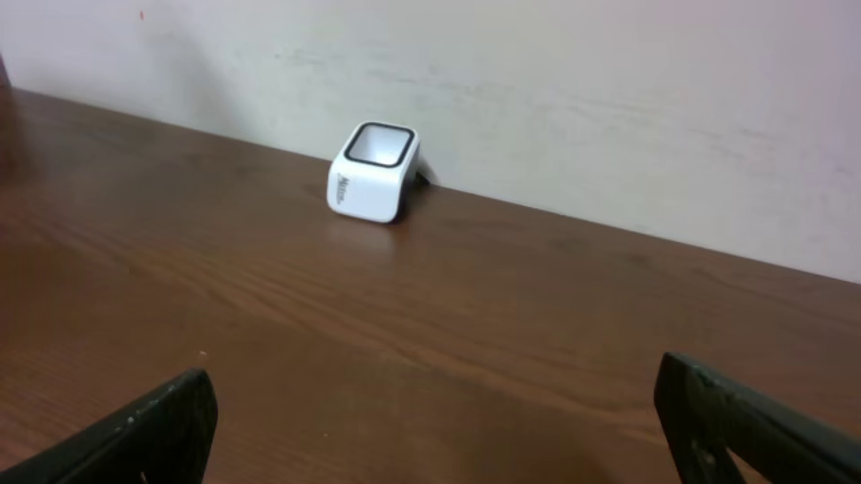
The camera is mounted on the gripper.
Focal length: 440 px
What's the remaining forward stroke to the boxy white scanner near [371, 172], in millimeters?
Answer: Still 406 millimeters.
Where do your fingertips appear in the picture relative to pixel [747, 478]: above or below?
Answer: The fingertips appear above pixel [747, 478] in the picture.
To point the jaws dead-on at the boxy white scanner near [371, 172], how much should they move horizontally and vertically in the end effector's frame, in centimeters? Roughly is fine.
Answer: Move the gripper 6 centimeters left and 6 centimeters down.
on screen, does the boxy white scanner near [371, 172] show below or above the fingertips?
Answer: The boxy white scanner near [371, 172] appears above the fingertips in the photo.
